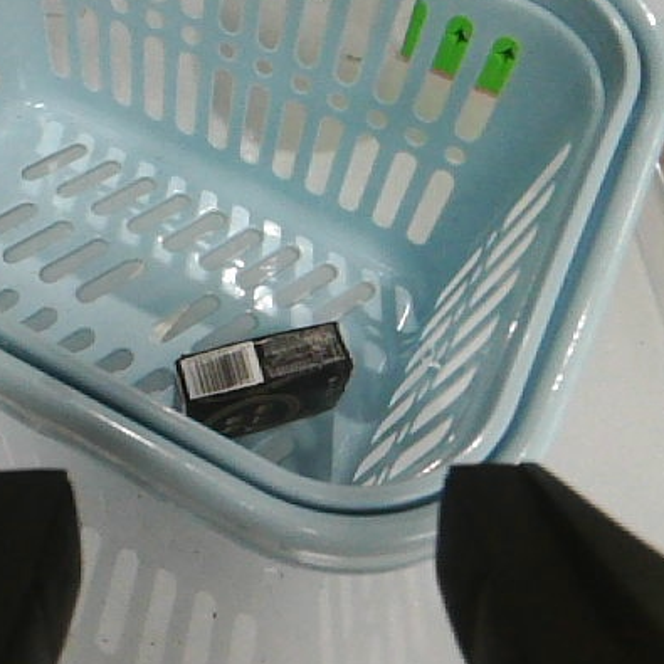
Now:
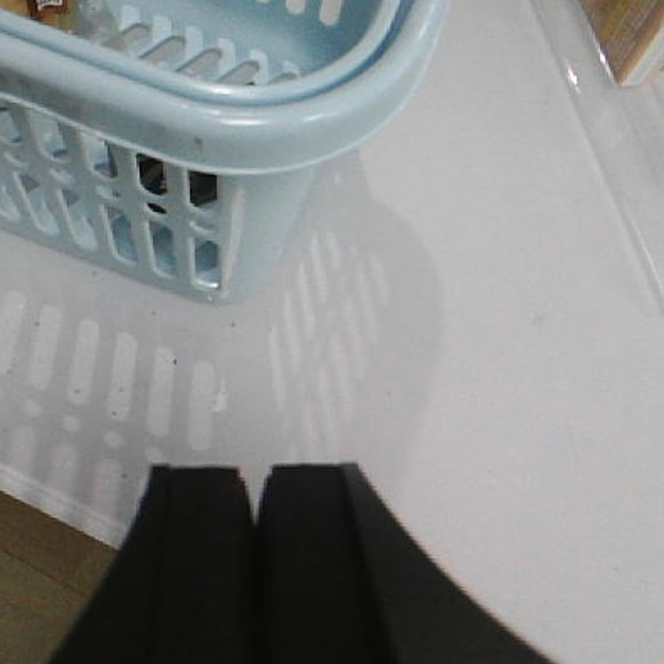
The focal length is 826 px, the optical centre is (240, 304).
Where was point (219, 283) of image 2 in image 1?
hidden
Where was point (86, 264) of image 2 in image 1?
[133, 484]
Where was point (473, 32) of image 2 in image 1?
hidden
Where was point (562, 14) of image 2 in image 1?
out of view
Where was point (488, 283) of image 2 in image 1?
hidden
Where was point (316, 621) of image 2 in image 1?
on the gripper
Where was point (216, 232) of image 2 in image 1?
hidden
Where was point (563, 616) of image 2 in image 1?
out of view
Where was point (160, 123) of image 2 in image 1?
[242, 522]
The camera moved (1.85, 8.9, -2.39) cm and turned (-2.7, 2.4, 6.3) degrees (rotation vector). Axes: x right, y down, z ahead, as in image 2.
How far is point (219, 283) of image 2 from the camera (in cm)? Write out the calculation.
Match in image 1: hidden, so can't triangulate
Depth ≈ 36.3 cm
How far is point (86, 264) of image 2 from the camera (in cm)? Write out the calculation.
Match in image 1: (133, 484)
Lens distortion: small
Without the rotation = (133, 484) rotated by (2.7, -2.4, -6.3) degrees = (117, 457)
Parallax in y = 457 − 264 = 193 px
Pixels from centre = 457 − 304 = 153 px
Depth = (focal length × move down − pixels from centre × move ahead) / parallax = (826 × 8.9 − 153 × (-2.39)) / 193 = (7351.4 − (-365.67)) / 193 = 7717.07 / 193 = 40.0 cm
